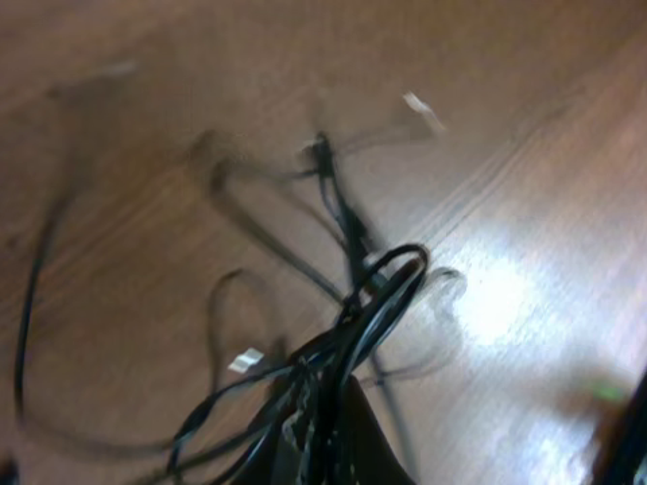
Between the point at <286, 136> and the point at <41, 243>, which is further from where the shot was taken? The point at <286, 136>, I'd say.
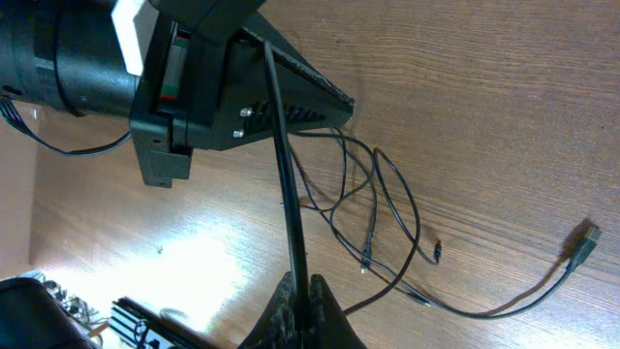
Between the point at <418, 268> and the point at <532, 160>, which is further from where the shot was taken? The point at <418, 268>, I'd say.
